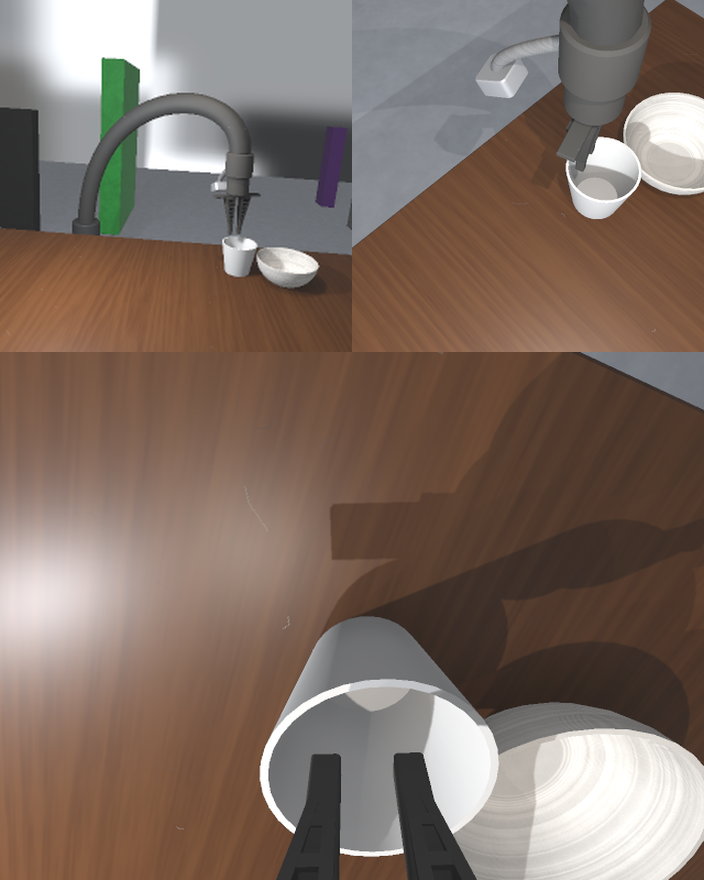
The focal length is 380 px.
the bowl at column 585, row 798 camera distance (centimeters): 24.5
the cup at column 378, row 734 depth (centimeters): 20.8
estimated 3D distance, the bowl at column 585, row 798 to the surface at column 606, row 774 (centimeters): 2.3
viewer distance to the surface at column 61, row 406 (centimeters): 15.8
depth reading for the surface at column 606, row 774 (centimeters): 23.4
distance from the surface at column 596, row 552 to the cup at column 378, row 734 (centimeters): 14.6
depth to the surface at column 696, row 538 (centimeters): 19.0
